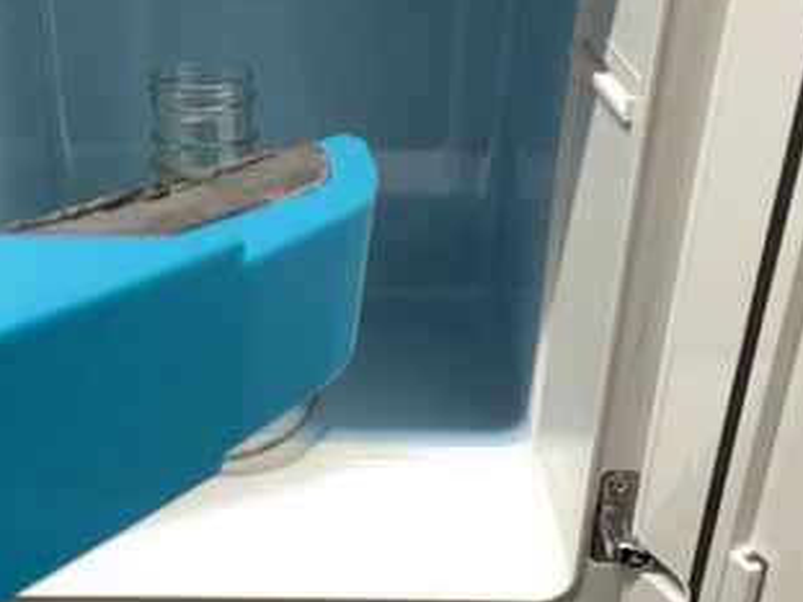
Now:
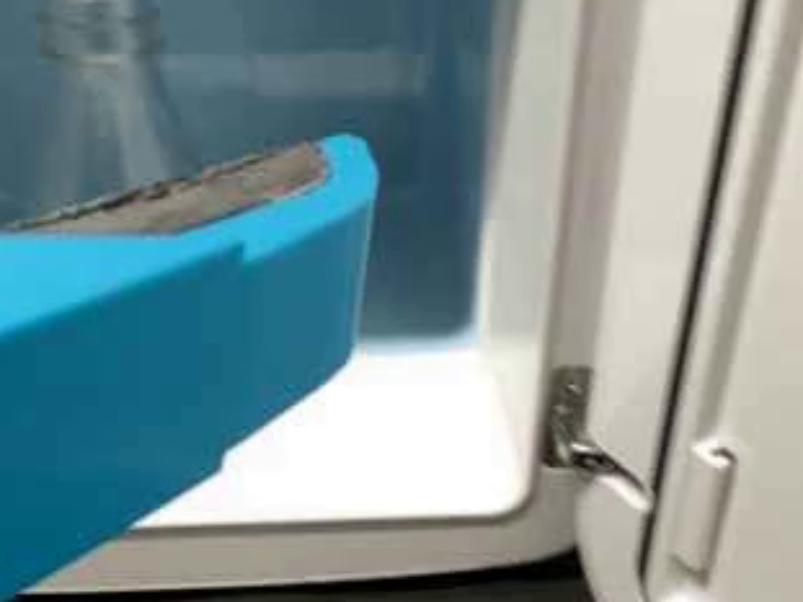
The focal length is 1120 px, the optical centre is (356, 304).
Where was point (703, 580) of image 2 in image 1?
out of view
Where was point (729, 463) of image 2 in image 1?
[761, 568]
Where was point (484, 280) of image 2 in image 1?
[537, 381]
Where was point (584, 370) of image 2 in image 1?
[631, 475]
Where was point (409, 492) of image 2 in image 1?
[465, 577]
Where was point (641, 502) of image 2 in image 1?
[680, 599]
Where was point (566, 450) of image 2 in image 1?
[612, 547]
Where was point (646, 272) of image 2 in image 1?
[691, 392]
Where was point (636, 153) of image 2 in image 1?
[685, 287]
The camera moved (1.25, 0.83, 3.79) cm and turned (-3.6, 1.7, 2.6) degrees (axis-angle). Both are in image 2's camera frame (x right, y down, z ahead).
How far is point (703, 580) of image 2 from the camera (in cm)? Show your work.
Same point in image 1: out of view, so can't triangulate
Estimated depth ≈ 28.4 cm
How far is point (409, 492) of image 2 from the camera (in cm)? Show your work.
Same point in image 1: (465, 577)
Lens distortion: small
Without the rotation = (465, 577) rotated by (3.6, -1.7, -2.6) degrees = (441, 499)
Parallax in x = 441 - 409 = 32 px
Pixels from centre = 441 - 356 = 85 px
Depth = (focal length · move right - pixels from centre · move ahead) / parallax = (1120 · 1.25 - 85 · 3.79) / 32 = (1400 - 322.15) / 32 = 1077.85 / 32 = 33.7 cm
